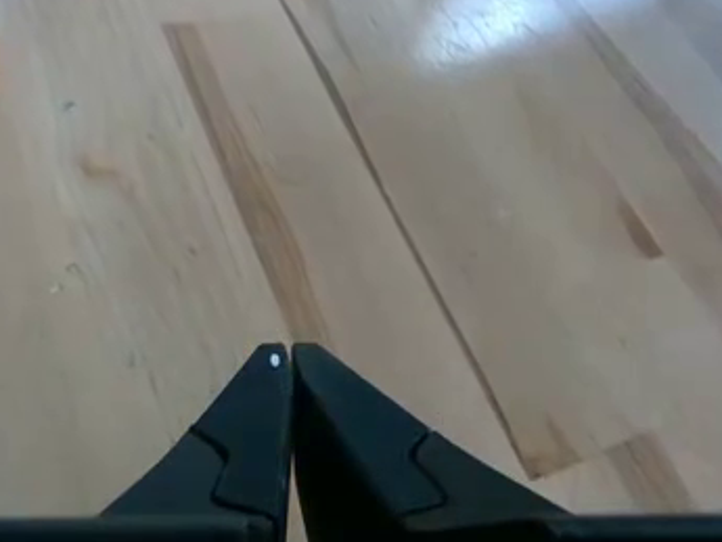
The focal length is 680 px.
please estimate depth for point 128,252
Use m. 0.160 m
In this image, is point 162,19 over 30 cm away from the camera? No
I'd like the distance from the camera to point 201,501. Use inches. 2.4 in
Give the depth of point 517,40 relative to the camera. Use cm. 26.1 cm
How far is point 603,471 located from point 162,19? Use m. 0.175 m
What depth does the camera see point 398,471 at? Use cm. 7.0 cm
